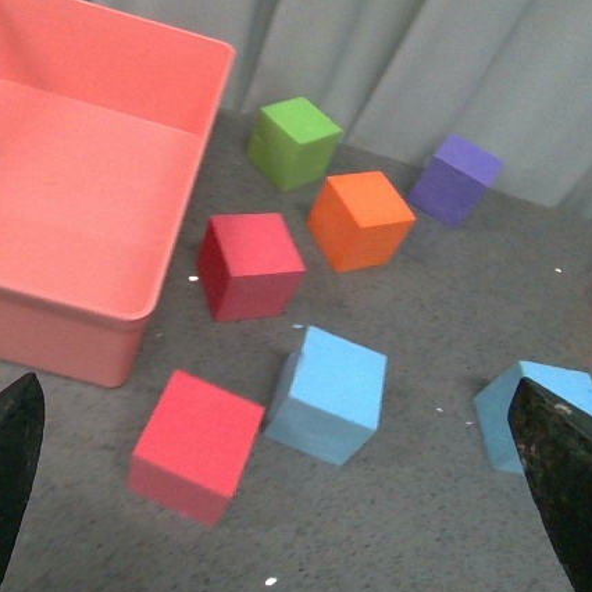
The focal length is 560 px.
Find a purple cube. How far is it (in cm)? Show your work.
Pixel: (460, 173)
Opposite edges: (433, 215), (477, 146)
Size in the image = sqrt((477 - 433)**2 + (215 - 146)**2) = 82 px
Actual size ~ 8.3 cm
Distance from the camera = focal length * actual size / size in the image = 560 * 8.3 / 82 = 56.7 cm
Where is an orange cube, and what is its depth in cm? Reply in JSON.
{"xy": [362, 218], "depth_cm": 46.8}
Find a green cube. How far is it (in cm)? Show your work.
Pixel: (293, 142)
Opposite edges: (263, 171), (322, 112)
Size in the image = sqrt((322 - 263)**2 + (171 - 112)**2) = 83 px
Actual size ~ 8.2 cm
Distance from the camera = focal length * actual size / size in the image = 560 * 8.2 / 83 = 55.3 cm
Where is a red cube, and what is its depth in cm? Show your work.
Pixel: (195, 446)
Opposite edges: (168, 506), (221, 390)
Size in the image = sqrt((221 - 168)**2 + (506 - 390)**2) = 128 px
Actual size ~ 7.8 cm
Distance from the camera = focal length * actual size / size in the image = 560 * 7.8 / 128 = 34.1 cm
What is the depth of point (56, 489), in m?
0.341
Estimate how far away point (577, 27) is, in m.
0.516
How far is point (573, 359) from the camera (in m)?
0.509
